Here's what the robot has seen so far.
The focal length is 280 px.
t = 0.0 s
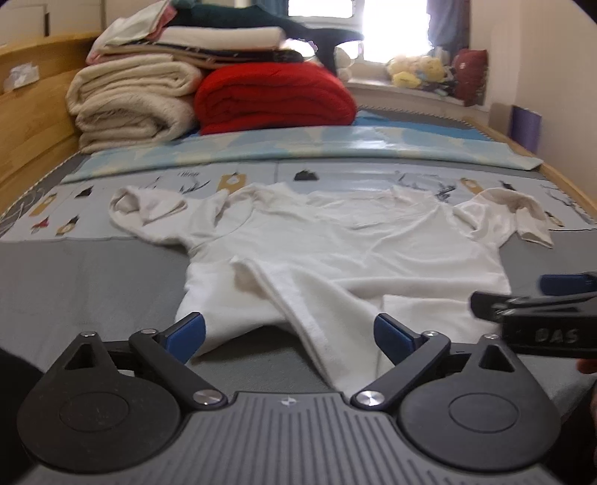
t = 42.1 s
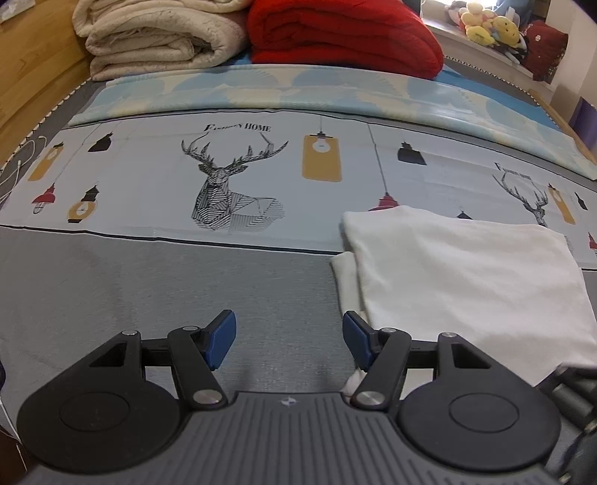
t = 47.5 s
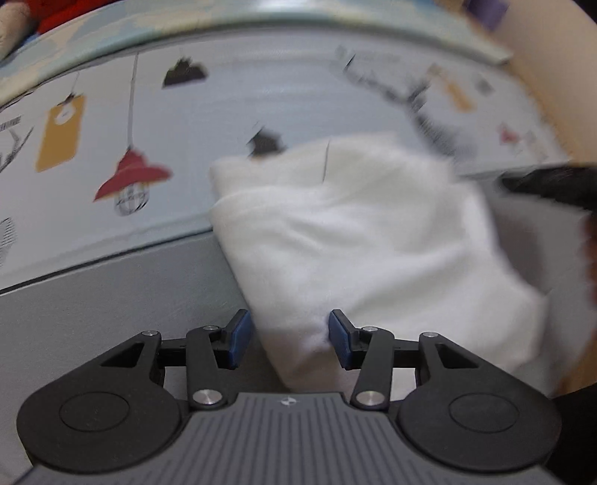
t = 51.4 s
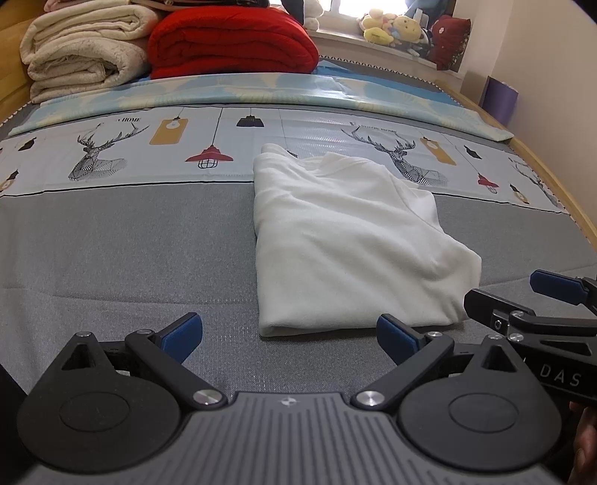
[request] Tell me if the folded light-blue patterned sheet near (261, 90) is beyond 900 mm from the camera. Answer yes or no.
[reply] no
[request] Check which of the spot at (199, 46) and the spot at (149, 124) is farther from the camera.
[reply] It would be the spot at (199, 46).
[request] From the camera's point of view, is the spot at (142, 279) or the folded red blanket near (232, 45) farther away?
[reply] Farther: the folded red blanket near (232, 45)
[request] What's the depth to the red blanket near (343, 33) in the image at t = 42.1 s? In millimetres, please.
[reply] I'd say 560 mm.
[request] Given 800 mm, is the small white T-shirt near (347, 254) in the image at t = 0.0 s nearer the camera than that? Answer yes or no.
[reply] yes
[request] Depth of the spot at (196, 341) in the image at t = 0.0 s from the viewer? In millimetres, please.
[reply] It's about 125 mm away.
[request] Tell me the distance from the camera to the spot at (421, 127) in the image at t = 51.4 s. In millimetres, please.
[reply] 676 mm or so.
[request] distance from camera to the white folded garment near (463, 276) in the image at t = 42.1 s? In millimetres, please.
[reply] Maybe 315 mm.
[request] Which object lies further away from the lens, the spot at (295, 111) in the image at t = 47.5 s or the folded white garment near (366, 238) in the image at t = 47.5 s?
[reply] The spot at (295, 111) in the image at t = 47.5 s is deeper.
